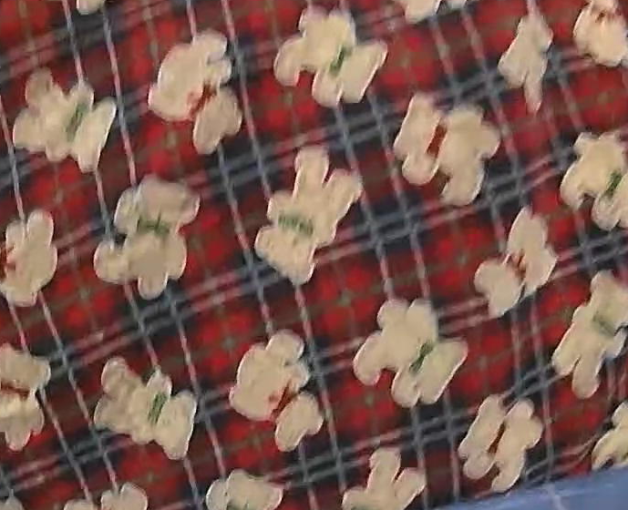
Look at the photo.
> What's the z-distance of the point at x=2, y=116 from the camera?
about 338mm
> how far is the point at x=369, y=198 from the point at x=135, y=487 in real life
about 262mm
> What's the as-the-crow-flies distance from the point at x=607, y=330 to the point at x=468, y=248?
about 128mm
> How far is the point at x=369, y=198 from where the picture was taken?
about 372mm
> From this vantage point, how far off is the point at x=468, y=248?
about 371mm
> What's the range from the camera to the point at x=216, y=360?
about 368mm
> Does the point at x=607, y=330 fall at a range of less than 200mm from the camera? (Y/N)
N
